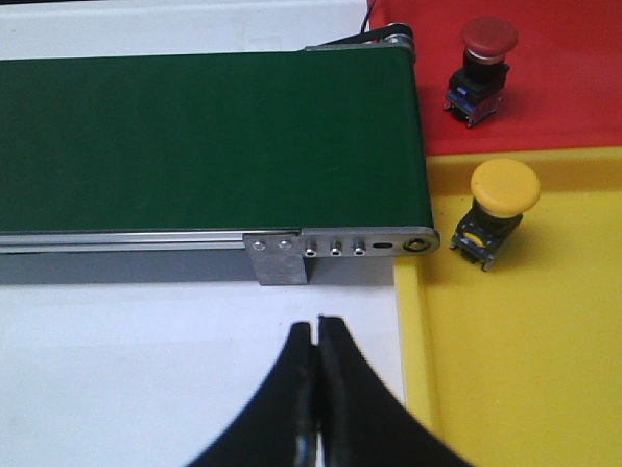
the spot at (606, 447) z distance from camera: 29.2 cm
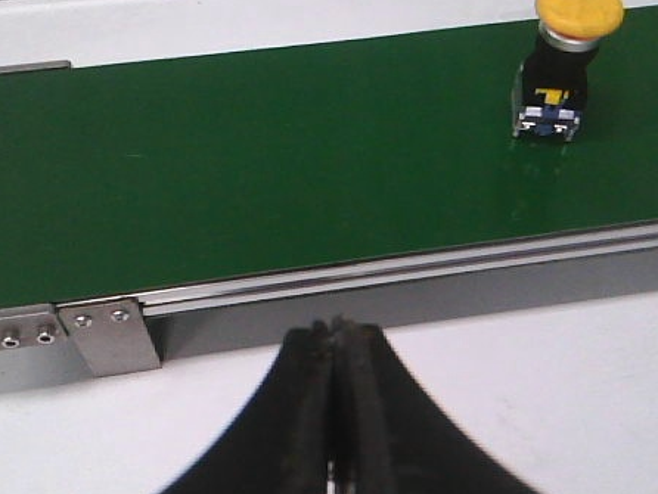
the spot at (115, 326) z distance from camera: 33.2 cm
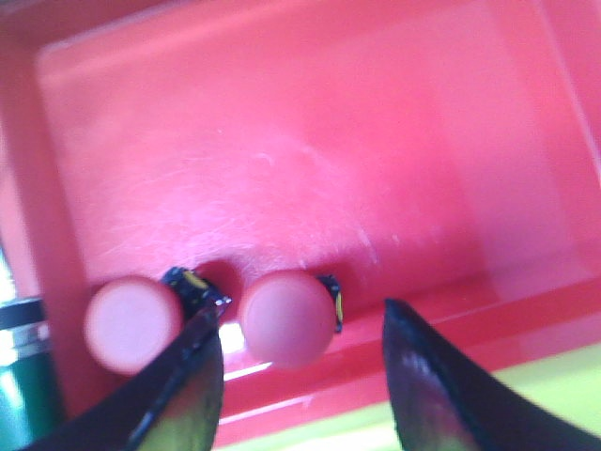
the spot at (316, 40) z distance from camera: 26.2 cm
